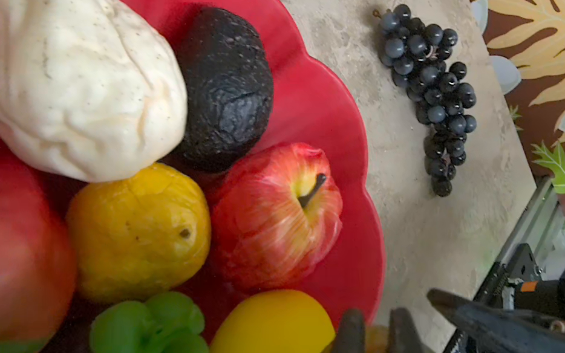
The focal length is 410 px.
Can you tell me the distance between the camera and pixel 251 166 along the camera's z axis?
0.678 ft

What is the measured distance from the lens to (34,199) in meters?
0.165

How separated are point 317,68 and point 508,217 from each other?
391 mm

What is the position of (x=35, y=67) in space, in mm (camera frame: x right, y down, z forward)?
(-82, -37, 158)

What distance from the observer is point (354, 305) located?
9.84 inches

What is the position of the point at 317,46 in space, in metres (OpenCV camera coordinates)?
(0.030, -0.103, 0.336)

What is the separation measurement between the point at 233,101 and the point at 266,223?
0.190 feet

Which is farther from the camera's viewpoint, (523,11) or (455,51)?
(523,11)

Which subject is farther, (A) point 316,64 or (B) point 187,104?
(A) point 316,64

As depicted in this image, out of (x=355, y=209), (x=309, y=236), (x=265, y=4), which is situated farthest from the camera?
(x=355, y=209)

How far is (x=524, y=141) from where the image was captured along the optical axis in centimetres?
65.2

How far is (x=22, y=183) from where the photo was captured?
0.167 metres

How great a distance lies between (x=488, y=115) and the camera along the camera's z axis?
53.0 cm

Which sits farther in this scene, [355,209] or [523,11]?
[523,11]

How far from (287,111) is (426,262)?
0.675 feet

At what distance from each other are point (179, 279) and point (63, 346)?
0.042 m

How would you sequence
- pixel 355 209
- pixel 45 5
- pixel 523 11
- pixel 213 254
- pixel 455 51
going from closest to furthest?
pixel 45 5 < pixel 213 254 < pixel 355 209 < pixel 455 51 < pixel 523 11

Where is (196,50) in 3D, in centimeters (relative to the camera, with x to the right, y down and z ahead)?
(-4.1, -5.9, 20.8)

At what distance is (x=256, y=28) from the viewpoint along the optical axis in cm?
24.9

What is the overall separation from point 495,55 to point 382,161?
0.439m

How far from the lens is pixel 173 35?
0.234 m

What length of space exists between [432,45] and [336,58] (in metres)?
0.101

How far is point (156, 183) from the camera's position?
19.3 centimetres
